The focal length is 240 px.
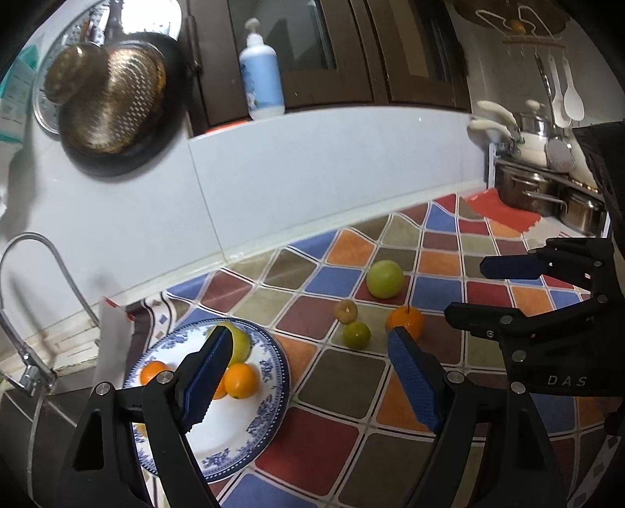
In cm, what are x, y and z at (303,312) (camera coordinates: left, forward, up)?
(0.8, 31.0, -6.1)

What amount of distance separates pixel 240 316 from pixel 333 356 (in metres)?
0.15

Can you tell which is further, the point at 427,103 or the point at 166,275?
the point at 427,103

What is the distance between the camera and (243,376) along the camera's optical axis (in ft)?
0.67

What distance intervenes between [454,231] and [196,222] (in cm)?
47.5

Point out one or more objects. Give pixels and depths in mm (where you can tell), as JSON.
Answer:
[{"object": "green apple", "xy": [385, 279], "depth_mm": 287}, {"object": "small brownish fruit", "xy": [346, 311], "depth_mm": 268}, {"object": "soap bottle", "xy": [261, 74], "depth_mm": 277}, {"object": "small green fruit", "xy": [356, 335], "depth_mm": 236}, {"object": "blue-and-white plate", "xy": [274, 387], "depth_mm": 207}, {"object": "pan", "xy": [117, 106]}]

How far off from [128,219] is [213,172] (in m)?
0.16

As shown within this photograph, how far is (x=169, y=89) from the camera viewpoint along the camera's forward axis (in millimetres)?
208

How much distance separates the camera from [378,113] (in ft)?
1.20

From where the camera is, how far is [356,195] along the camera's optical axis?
16.71 inches

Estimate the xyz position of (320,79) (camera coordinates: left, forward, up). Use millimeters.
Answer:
(-21, 363, 359)

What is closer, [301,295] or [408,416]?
[408,416]

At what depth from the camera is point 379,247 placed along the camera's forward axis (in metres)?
0.42

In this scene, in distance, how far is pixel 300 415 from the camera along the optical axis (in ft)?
0.62

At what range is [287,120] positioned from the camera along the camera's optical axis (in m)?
0.32

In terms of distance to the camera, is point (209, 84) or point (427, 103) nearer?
point (209, 84)

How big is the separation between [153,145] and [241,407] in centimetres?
34.3

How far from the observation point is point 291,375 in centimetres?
22.8
